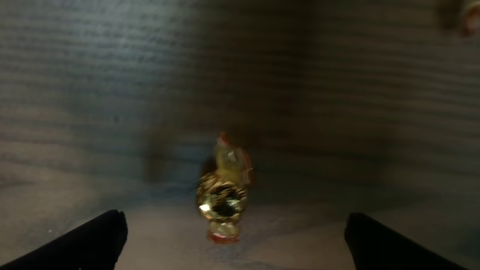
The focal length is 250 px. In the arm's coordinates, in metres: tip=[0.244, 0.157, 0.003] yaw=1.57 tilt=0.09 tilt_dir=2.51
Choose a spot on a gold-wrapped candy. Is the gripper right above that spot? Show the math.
Gold-wrapped candy: pixel (223, 196)
Where the gripper would land: (239, 206)
Offset right in the image ≈ -0.006 m
Offset up in the image ≈ 0.005 m
Image right, in the arm's axes = (cos(yaw), sin(yaw)) = (cos(1.57), sin(1.57)) = (0.001, 1.000)
Image up, in the arm's axes = (-sin(yaw), cos(yaw)) = (-1.000, 0.001)
Move = offset right × image right + offset up × image up = -0.006 × (0.001, 1.000) + 0.005 × (-1.000, 0.001) = (-0.005, -0.006) m
Target = tip + move = (0.244, 0.157) + (-0.005, -0.006) = (0.239, 0.151) m
Distance to move = √((-0.005)² + (-0.006)²) = 0.008 m
Lined up (within 0.02 m)? 0.008 < 0.02, so yes
